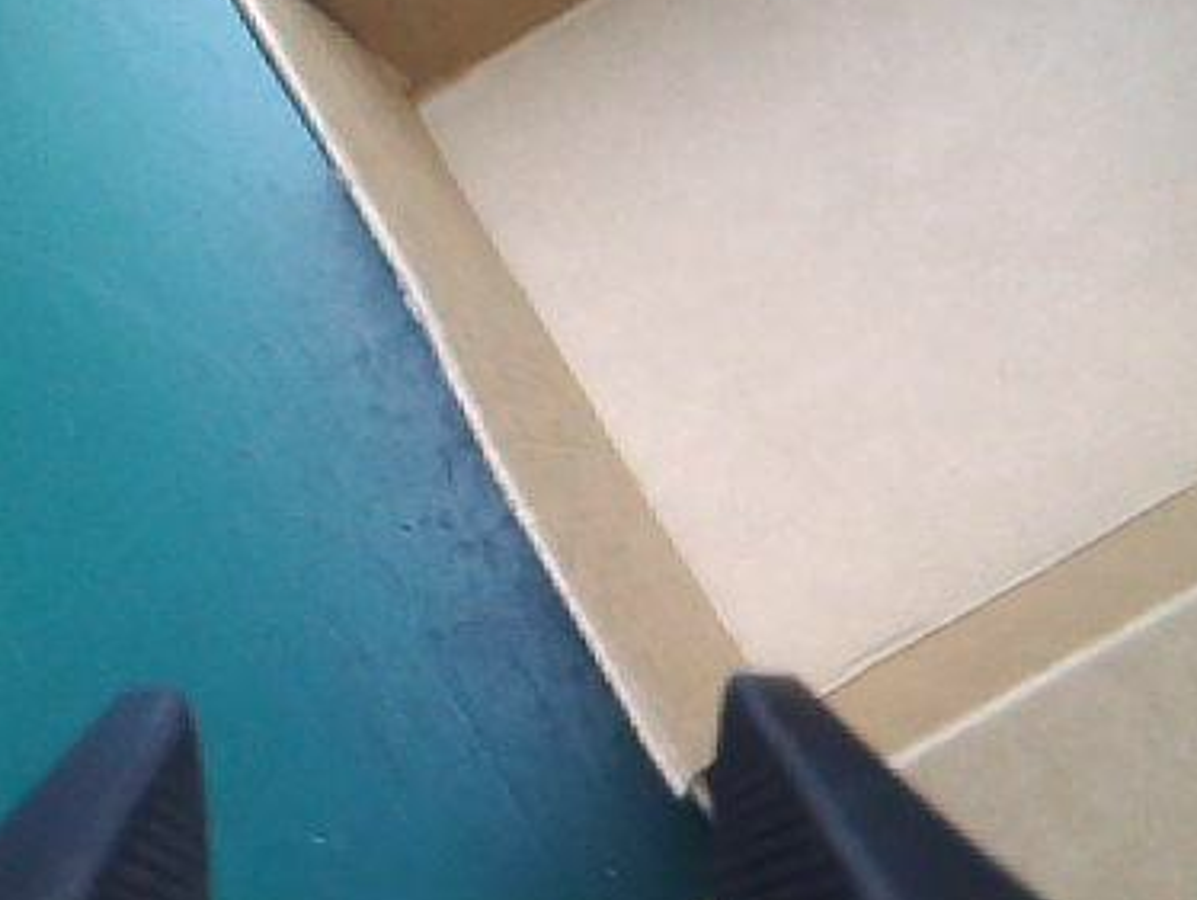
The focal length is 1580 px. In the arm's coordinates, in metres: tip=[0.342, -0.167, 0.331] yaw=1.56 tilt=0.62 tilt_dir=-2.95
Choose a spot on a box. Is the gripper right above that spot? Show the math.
Box: at (900, 126)
Spot straight below the gripper: (618, 771)
Gap right in the picture ≈ 0.076 m
Gap up in the picture ≈ 0.149 m
Picture right, in the arm's axes = (cos(yaw), sin(yaw)) = (cos(1.56), sin(1.56)) = (0.011, 1.000)
Picture up, in the arm's axes = (-sin(yaw), cos(yaw)) = (-1.000, 0.011)
Move = gap right × picture right + gap up × picture up = 0.076 × (0.011, 1.000) + 0.149 × (-1.000, 0.011) = (-0.148, 0.078) m
Goal = tip + move = (0.342, -0.167) + (-0.148, 0.078) = (0.194, -0.089) m
Distance to move = √((-0.148)² + 0.078²) = 0.167 m
Lined up (within 0.02 m)? 0.167 ≥ 0.02, so no
